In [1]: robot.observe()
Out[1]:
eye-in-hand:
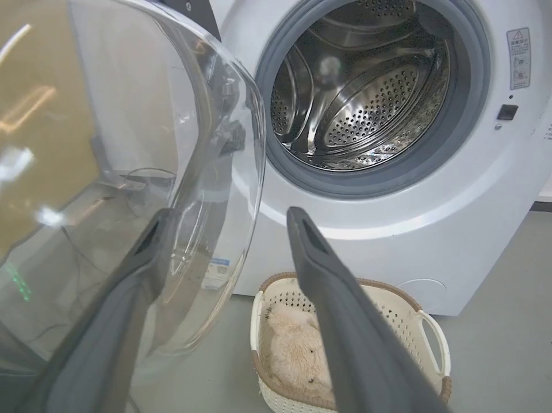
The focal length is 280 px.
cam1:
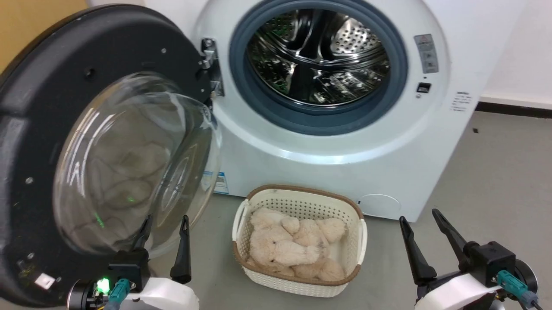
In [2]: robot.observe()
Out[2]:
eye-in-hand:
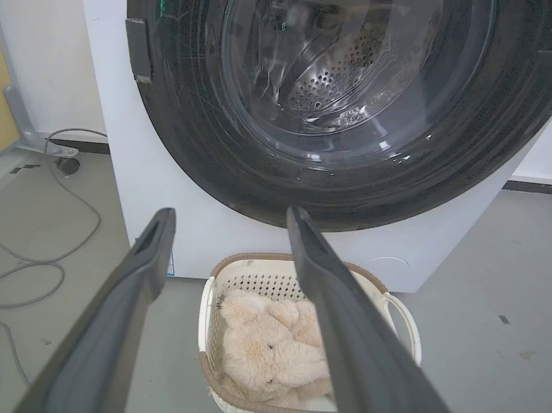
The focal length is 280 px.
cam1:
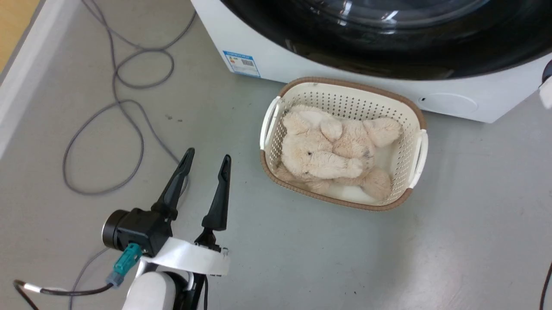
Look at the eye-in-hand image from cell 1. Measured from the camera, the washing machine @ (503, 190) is 49cm away.
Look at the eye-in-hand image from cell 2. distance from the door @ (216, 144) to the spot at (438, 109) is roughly 30cm
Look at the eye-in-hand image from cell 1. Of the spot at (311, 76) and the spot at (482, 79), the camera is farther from the spot at (311, 76).
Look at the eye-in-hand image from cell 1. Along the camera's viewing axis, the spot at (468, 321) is 71cm out.
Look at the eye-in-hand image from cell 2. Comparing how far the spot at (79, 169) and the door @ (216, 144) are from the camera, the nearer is the door @ (216, 144).
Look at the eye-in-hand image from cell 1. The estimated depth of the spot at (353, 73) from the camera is 76cm.
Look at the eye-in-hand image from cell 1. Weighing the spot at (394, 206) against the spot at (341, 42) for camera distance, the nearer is the spot at (394, 206).
